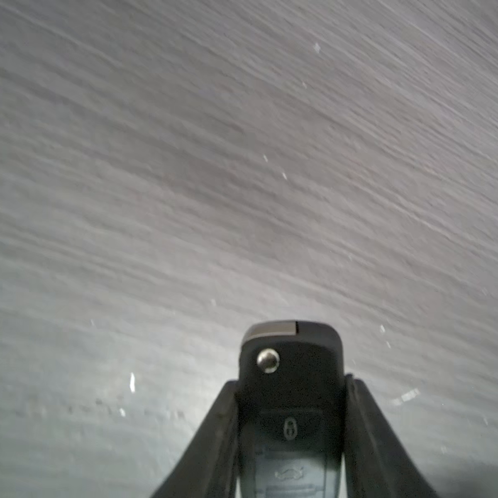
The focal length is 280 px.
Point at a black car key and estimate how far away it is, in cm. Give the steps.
Location: (290, 345)
Edges: (239, 409), (344, 409)
Span in the image = 344 - 239 = 105 px
True span: about 3.1 cm
Distance = focal length * true span / span in the image = 280 * 3.1 / 105 = 8.3 cm
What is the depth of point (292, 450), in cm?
8.0
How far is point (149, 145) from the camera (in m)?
0.148
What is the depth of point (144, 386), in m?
0.163
